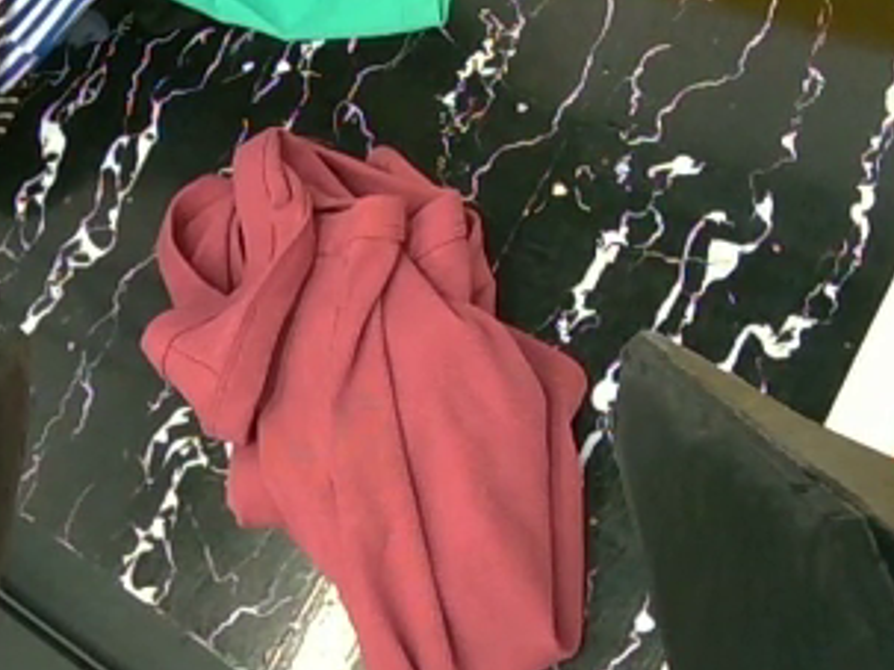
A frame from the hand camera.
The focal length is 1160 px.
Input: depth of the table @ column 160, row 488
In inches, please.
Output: 21.4 inches
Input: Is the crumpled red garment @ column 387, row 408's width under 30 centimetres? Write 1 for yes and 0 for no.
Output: 1
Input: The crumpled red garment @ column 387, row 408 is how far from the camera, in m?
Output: 0.457 metres
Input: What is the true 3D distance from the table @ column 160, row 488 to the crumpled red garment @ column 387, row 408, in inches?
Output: 5.7 inches
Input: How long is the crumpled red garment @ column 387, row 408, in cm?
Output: 26.0 centimetres
